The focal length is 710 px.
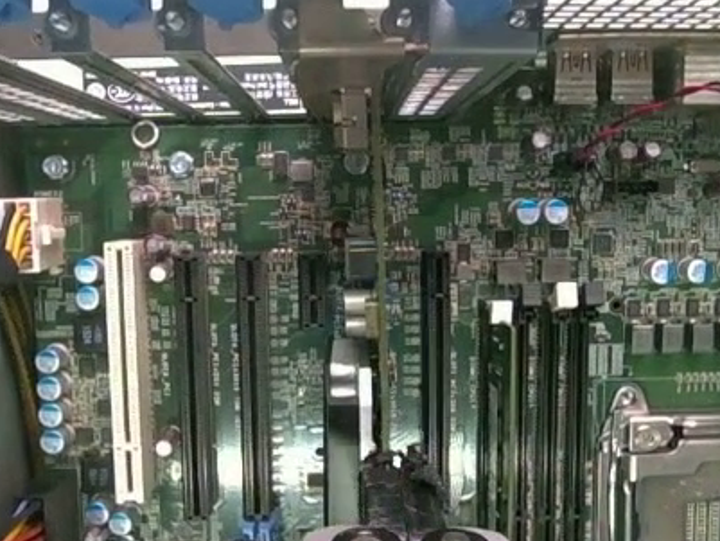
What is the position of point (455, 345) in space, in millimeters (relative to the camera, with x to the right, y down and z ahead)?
(32, 26, 240)

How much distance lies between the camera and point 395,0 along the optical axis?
0.410 ft

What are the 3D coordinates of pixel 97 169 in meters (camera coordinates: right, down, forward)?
(-0.087, -0.033, 0.234)

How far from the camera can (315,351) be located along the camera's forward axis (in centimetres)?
24.1

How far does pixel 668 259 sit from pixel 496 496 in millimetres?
100

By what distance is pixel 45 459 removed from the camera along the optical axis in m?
0.239

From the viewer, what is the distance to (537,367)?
0.787 ft

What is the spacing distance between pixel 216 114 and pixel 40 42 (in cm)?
9.1

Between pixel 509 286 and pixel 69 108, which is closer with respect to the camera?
pixel 69 108

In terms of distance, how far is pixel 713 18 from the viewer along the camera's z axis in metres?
0.186

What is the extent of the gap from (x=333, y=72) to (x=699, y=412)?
18.2 centimetres

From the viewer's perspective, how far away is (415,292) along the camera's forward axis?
239mm

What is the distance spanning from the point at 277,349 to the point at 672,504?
148 millimetres

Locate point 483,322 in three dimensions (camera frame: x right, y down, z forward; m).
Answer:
(0.042, 0.017, 0.238)

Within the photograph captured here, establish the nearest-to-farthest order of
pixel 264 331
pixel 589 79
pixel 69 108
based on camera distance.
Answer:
pixel 69 108 < pixel 589 79 < pixel 264 331

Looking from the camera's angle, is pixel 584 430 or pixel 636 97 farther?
pixel 584 430

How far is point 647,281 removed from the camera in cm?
24.0

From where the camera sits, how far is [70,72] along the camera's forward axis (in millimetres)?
160

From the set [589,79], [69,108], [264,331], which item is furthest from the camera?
[264,331]

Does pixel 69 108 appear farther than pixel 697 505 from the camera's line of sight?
No

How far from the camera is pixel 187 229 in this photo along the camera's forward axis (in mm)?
235

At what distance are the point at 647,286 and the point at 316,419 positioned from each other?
122 millimetres

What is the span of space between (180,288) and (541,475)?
13.9cm
